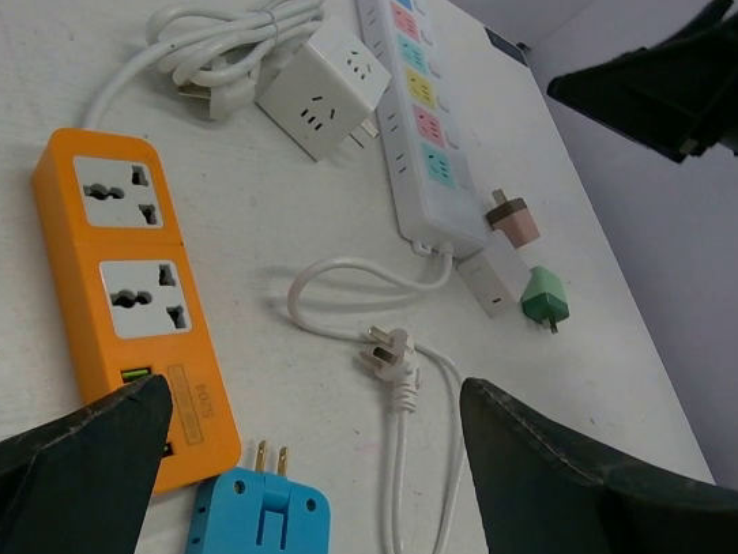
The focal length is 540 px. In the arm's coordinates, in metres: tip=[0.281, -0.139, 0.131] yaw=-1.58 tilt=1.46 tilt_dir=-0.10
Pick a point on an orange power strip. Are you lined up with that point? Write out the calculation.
Orange power strip: at (134, 320)
Where the gripper would land if it went straight down: (177, 460)
Offset right in the picture ≈ -0.028 m
Offset up in the picture ≈ 0.051 m
Picture right, in the arm's axes = (cos(yaw), sin(yaw)) = (cos(-1.58), sin(-1.58)) = (-0.009, -1.000)
Picture up, in the arm's axes = (-sin(yaw), cos(yaw)) = (1.000, -0.009)
Move = offset right · picture right + offset up · picture up = -0.028 · (-0.009, -1.000) + 0.051 · (1.000, -0.009) = (0.051, 0.028) m
Target = tip + move = (0.281, -0.139) + (0.051, 0.028) = (0.332, -0.111) m
Distance to move = √(0.051² + 0.028²) = 0.058 m
Lined up (within 0.02 m)? 0.058 ≥ 0.02, so no
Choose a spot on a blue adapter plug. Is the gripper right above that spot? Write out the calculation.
Blue adapter plug: at (258, 545)
Where the gripper would land if it went straight down: (177, 460)
Offset right in the picture ≈ 0.050 m
Offset up in the picture ≈ -0.024 m
Picture right, in the arm's axes = (cos(yaw), sin(yaw)) = (cos(-1.58), sin(-1.58)) = (-0.009, -1.000)
Picture up, in the arm's axes = (-sin(yaw), cos(yaw)) = (1.000, -0.009)
Move = offset right · picture right + offset up · picture up = 0.050 · (-0.009, -1.000) + (-0.024) · (1.000, -0.009) = (-0.024, -0.050) m
Target = tip + move = (0.281, -0.139) + (-0.024, -0.050) = (0.257, -0.189) m
Distance to move = √((-0.024)² + (-0.050)²) = 0.055 m
Lined up (within 0.02 m)? 0.055 ≥ 0.02, so no
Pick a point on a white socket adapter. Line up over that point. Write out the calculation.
White socket adapter: at (331, 86)
Where the gripper would land if it went straight down: (177, 460)
Offset right in the picture ≈ 0.048 m
Offset up in the picture ≈ 0.240 m
Picture right, in the arm's axes = (cos(yaw), sin(yaw)) = (cos(-1.58), sin(-1.58)) = (-0.009, -1.000)
Picture up, in the arm's axes = (-sin(yaw), cos(yaw)) = (1.000, -0.009)
Move = offset right · picture right + offset up · picture up = 0.048 · (-0.009, -1.000) + 0.240 · (1.000, -0.009) = (0.240, -0.050) m
Target = tip + move = (0.281, -0.139) + (0.240, -0.050) = (0.521, -0.189) m
Distance to move = √(0.240² + (-0.050)²) = 0.245 m
Lined up to begin with (within 0.02 m)? 0.245 ≥ 0.02, so no
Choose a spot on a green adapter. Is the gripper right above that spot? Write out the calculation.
Green adapter: at (546, 304)
Where the gripper would land if it went straight down: (177, 460)
Offset right in the picture ≈ 0.326 m
Offset up in the picture ≈ 0.211 m
Picture right, in the arm's axes = (cos(yaw), sin(yaw)) = (cos(-1.58), sin(-1.58)) = (-0.009, -1.000)
Picture up, in the arm's axes = (-sin(yaw), cos(yaw)) = (1.000, -0.009)
Move = offset right · picture right + offset up · picture up = 0.326 · (-0.009, -1.000) + 0.211 · (1.000, -0.009) = (0.208, -0.328) m
Target = tip + move = (0.281, -0.139) + (0.208, -0.328) = (0.489, -0.467) m
Distance to move = √(0.208² + (-0.328)²) = 0.388 m
Lined up (within 0.02 m)? 0.388 ≥ 0.02, so no
